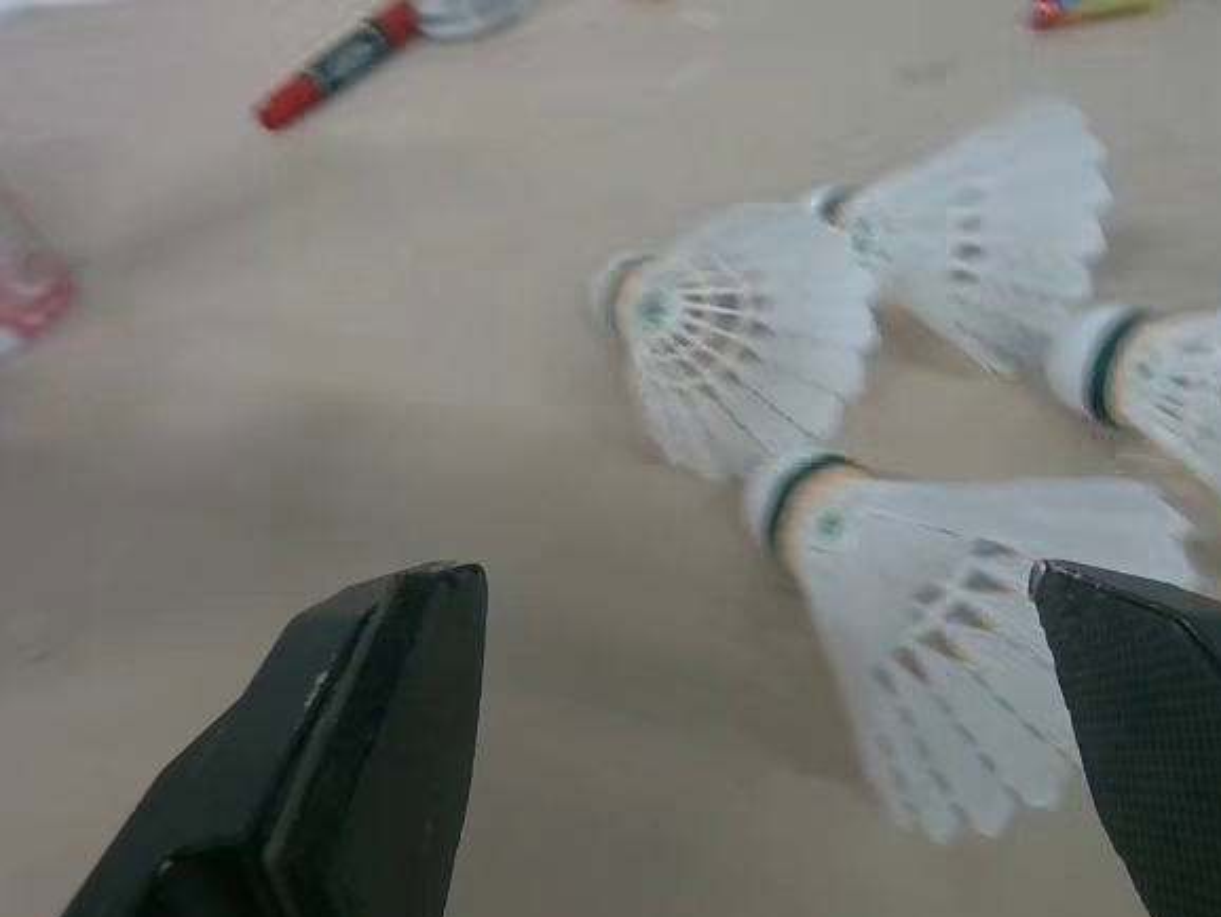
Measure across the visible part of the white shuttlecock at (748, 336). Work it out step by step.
Real size ≈ 6.4 cm
Edge pixels: (634, 388), (871, 282)
Size in pixels = √((871 − 634)² + (388 − 282)²) = 260 px
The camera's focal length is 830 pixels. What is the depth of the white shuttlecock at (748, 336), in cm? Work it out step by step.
Depth = focal length × real size ÷ size in pixels = 830 × 6.4 ÷ 260 = 20.4 cm
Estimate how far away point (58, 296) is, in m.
0.301
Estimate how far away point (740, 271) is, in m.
0.202
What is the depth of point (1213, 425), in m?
0.159
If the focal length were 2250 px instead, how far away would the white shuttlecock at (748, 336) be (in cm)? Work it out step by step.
Depth = focal length × real size ÷ size in pixels = 2250 × 6.4 ÷ 260 = 55.4 cm
